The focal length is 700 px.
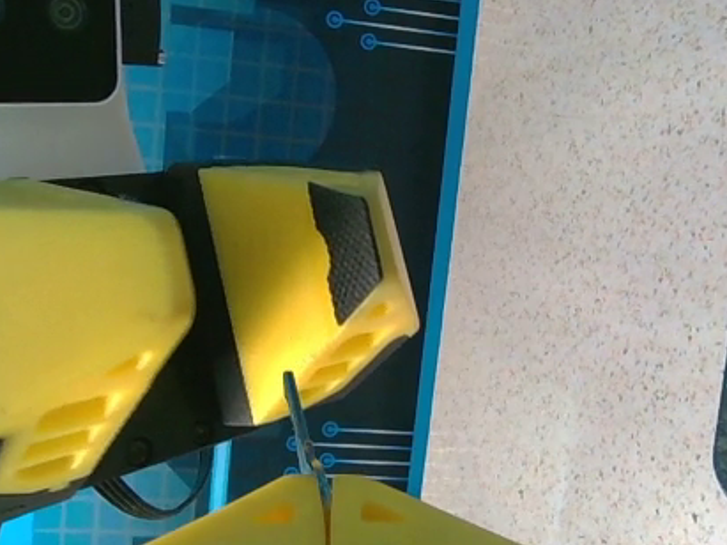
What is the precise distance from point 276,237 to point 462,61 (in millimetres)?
661

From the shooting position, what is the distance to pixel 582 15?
1.577ft

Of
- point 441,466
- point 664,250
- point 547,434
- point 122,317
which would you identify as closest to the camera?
point 122,317

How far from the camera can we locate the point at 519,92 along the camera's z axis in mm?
574

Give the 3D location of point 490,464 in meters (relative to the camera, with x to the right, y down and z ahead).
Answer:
(0.103, 0.156, 0.574)

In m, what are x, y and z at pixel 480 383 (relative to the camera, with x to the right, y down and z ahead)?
(0.099, 0.095, 0.607)

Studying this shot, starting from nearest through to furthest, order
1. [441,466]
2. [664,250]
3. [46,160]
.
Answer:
1. [46,160]
2. [664,250]
3. [441,466]

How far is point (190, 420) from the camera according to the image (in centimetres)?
16.0

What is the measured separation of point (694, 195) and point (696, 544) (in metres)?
0.170

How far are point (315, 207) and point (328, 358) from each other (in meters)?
0.029

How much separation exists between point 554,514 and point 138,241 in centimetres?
44.5

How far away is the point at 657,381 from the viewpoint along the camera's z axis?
37.9 cm

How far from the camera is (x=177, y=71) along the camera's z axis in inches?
27.55

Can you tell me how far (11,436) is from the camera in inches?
3.37

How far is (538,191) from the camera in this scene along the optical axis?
1.726ft

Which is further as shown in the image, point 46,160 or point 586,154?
point 586,154

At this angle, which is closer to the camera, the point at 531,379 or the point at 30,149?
the point at 30,149

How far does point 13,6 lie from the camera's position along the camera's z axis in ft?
0.473

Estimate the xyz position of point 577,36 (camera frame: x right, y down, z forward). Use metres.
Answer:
(0.149, -0.165, 0.487)

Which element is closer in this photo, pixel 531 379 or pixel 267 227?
pixel 267 227

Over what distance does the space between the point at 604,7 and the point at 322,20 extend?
0.347 meters

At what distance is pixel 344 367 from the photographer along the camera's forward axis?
13.8 centimetres

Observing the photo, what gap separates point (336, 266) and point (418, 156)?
0.665 metres
